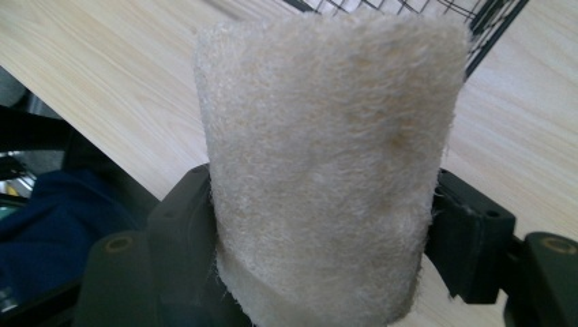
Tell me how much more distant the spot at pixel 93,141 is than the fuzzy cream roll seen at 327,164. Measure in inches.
9.6
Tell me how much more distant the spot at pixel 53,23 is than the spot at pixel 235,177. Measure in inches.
8.9
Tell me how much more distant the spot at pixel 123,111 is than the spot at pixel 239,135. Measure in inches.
8.7
